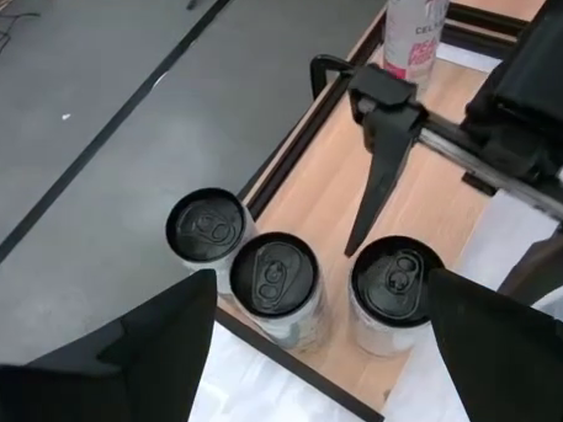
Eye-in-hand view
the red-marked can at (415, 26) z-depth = 39 cm
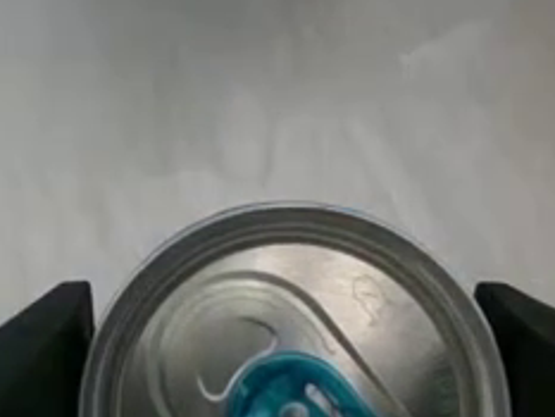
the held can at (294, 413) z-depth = 10 cm
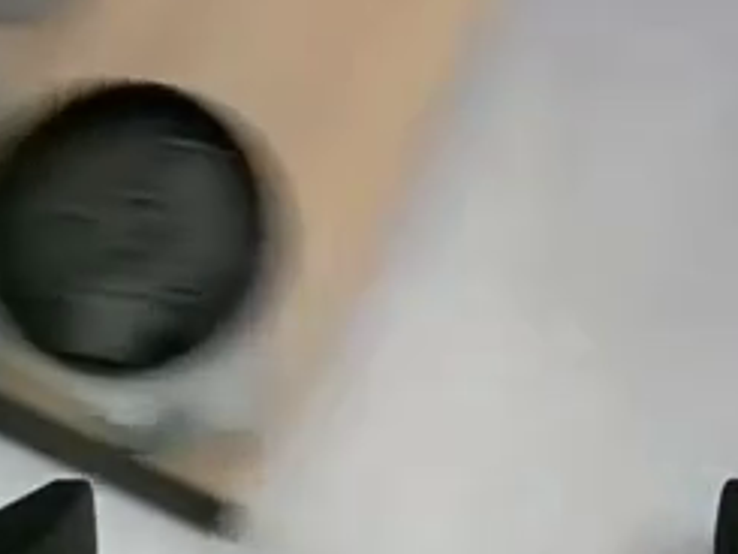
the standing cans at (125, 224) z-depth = 16 cm
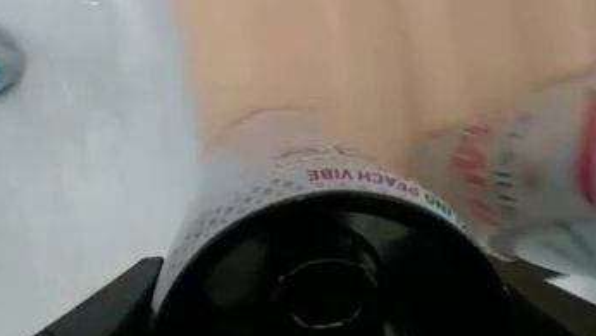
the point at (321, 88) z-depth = 25 cm
